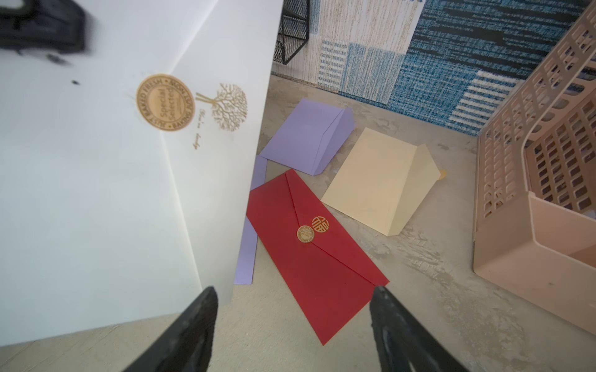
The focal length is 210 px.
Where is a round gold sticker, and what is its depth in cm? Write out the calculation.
Pixel: (165, 102)
Edge pixels: (145, 120), (185, 85)
Size in pixels = √((185 − 145)² + (120 − 85)²) = 53 px
Actual size ≈ 2.6 cm
Distance = focal length × actual size ÷ size in pixels = 210 × 2.6 ÷ 53 = 10.3 cm
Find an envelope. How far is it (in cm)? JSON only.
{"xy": [96, 199], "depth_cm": 9.9}
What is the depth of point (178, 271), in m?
0.119
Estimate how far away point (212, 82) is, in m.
0.118
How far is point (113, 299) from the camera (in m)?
0.106
